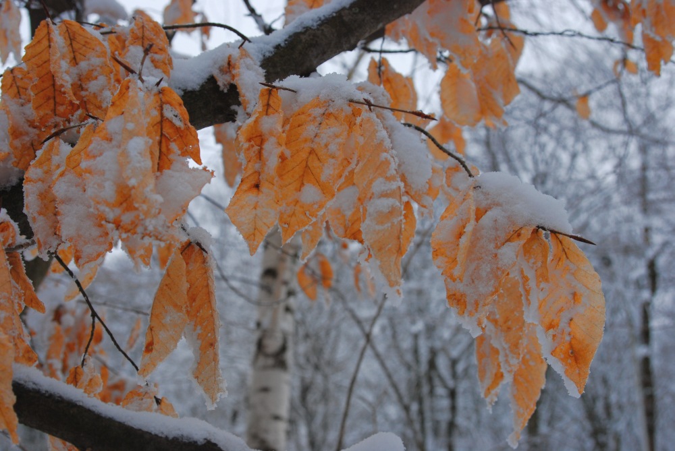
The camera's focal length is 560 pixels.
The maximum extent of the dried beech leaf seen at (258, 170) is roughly seven centimetres.
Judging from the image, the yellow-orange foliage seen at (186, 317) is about seven centimetres long.
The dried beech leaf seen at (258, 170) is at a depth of twenty-five centimetres.
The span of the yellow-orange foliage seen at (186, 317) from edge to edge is three centimetres.
